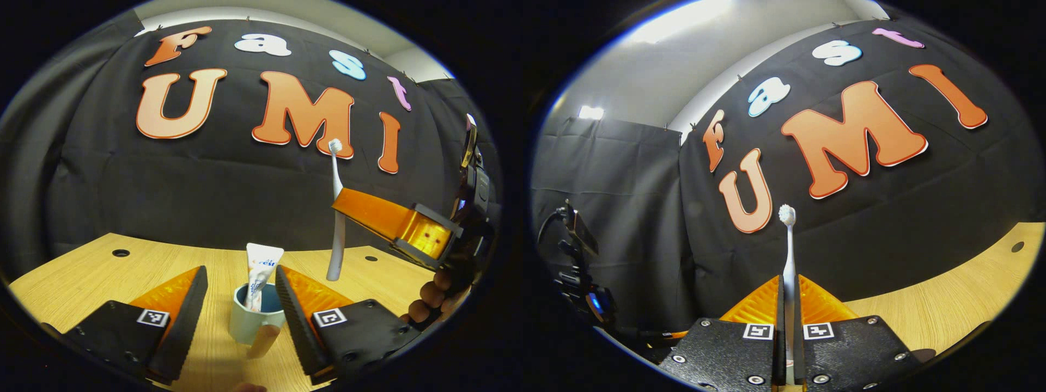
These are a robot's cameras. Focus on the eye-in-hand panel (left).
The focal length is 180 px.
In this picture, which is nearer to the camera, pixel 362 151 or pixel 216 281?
pixel 216 281

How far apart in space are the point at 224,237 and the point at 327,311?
0.546 meters

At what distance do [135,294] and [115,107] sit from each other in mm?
790

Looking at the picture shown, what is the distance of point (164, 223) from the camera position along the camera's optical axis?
0.536 meters

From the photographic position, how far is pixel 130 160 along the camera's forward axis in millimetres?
489

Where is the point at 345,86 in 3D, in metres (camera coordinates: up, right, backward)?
(0.558, 0.400, -0.565)

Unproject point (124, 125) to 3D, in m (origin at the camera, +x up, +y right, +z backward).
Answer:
(0.322, -0.521, -0.468)

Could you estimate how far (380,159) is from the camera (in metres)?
0.621

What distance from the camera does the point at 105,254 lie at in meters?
0.356

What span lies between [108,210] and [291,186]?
2.357 feet

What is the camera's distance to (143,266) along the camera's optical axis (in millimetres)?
372

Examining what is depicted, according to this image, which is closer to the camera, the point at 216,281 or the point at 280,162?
the point at 216,281

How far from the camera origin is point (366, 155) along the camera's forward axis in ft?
2.013

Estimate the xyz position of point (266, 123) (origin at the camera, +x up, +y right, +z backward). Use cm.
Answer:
(27.2, 2.1, -53.5)

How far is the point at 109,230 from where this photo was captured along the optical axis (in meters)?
0.497

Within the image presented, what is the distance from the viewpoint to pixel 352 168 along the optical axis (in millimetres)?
610

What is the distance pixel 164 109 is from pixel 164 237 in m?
0.540

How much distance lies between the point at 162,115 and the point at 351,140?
0.714m

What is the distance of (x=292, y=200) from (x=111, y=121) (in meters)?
0.815

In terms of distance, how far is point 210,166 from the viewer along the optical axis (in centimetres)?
53.7
